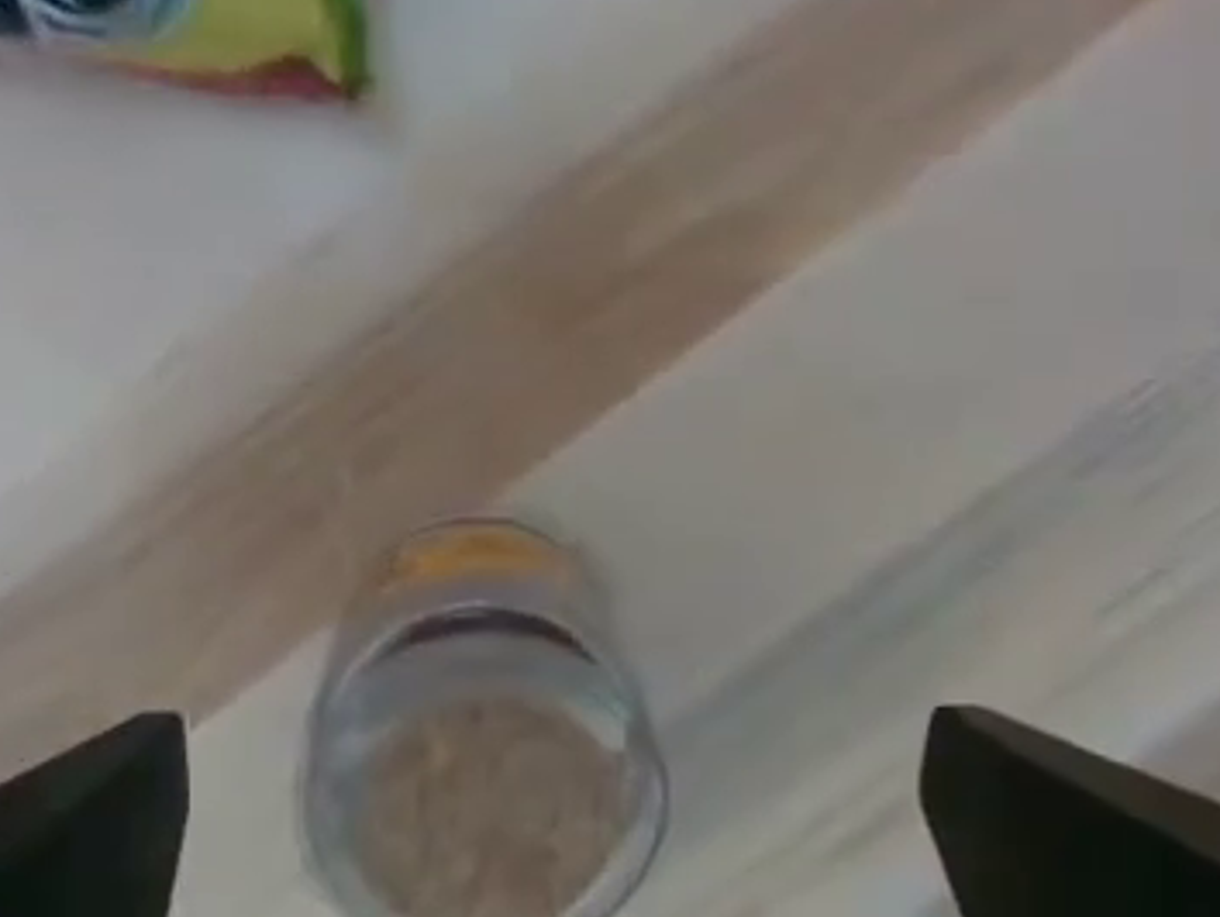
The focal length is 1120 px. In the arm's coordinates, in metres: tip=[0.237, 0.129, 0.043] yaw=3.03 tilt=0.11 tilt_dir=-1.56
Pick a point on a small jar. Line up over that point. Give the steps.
Small jar: pixel (484, 773)
Where the gripper would land: (571, 741)
Offset right in the picture: about -0.009 m
Offset up in the picture: about -0.003 m
Picture right, in the arm's axes = (cos(yaw), sin(yaw)) = (cos(3.03), sin(3.03)) = (-0.994, 0.111)
Picture up, in the arm's axes = (-sin(yaw), cos(yaw)) = (-0.111, -0.994)
Move = offset right * picture right + offset up * picture up = -0.009 * (-0.994, 0.111) + (-0.003) * (-0.111, -0.994) = (0.009, 0.002) m
Target = tip + move = (0.237, 0.129) + (0.009, 0.002) = (0.246, 0.131) m
Distance to move = sqrt(0.009^2 + 0.002^2) = 0.009 m
Lined up before the move (within 0.02 m)? 0.009 < 0.02, so yes
